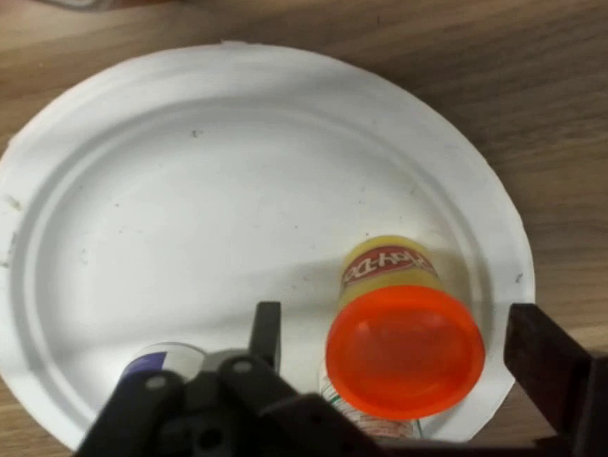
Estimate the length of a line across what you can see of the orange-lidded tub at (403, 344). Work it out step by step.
Real size: about 4.8 cm
Edges: (336, 316), (485, 351)
Size in the image = sqrt((485 - 336)^2 + (351 - 316)^2) = 153 px
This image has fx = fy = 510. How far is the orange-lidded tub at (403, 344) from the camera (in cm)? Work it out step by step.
Depth = focal length * real size / size in the image = 510 * 4.8 / 153 = 16.0 cm
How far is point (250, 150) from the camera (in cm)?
18.7
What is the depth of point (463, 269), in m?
0.198
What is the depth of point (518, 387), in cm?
24.2
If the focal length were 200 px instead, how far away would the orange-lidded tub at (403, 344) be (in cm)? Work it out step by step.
Depth = focal length * real size / size in the image = 200 * 4.8 / 153 = 6.3 cm
